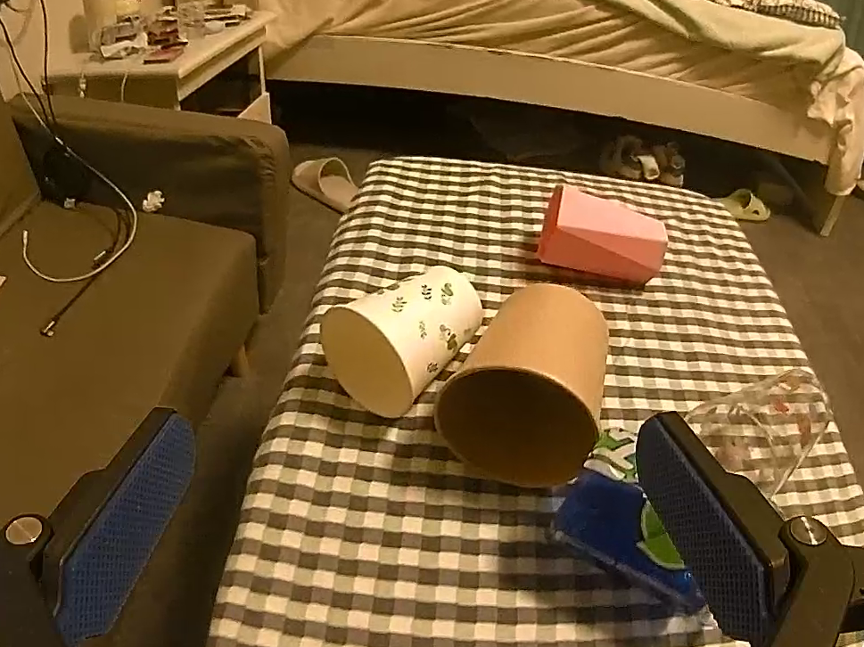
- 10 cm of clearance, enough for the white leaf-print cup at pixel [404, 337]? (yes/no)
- Yes
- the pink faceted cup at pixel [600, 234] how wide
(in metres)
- 0.063 m
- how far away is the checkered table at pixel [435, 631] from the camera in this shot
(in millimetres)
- 218 mm
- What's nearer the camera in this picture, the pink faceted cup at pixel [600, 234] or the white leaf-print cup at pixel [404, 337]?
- The white leaf-print cup
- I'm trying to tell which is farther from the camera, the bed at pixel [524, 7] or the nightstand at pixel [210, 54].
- The bed
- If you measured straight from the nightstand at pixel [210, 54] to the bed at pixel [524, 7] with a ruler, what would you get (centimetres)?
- 78.0 cm
